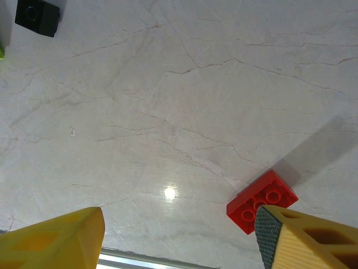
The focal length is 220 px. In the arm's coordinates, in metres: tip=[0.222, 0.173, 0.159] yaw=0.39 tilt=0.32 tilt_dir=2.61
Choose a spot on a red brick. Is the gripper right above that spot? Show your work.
Red brick: pixel (258, 198)
Spot straight below the gripper: (206, 140)
Gap right in the picture ≈ 0.054 m
Gap up in the picture ≈ -0.053 m
Picture right, in the arm's axes = (cos(yaw), sin(yaw)) = (cos(0.39), sin(0.39)) = (0.925, 0.380)
Picture up, in the arm's axes = (-sin(yaw), cos(yaw)) = (-0.380, 0.925)
Move = gap right × picture right + gap up × picture up = 0.054 × (0.925, 0.380) + (-0.053) × (-0.380, 0.925) = (0.070, -0.029) m
Goal = tip + move = (0.222, 0.173) + (0.070, -0.029) = (0.292, 0.144) m
Length of the move = √(0.070² + (-0.029)²) = 0.076 m
Lined up (within 0.02 m)? 0.076 ≥ 0.02, so no
